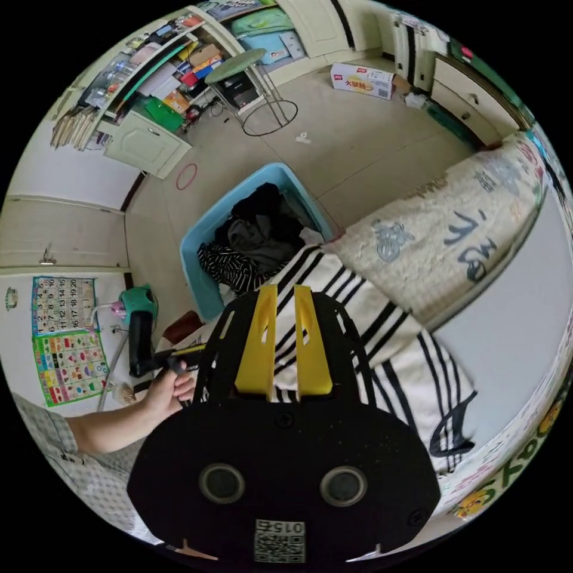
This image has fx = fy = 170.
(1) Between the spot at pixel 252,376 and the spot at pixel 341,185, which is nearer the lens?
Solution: The spot at pixel 252,376.
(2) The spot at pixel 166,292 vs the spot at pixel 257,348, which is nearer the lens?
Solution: The spot at pixel 257,348.
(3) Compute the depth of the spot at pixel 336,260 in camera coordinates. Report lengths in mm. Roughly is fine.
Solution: About 247 mm.
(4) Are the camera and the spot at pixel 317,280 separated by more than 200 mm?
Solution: Yes.
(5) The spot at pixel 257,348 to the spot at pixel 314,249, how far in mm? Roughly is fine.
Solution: About 226 mm.
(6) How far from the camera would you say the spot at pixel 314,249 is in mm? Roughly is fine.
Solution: About 270 mm.
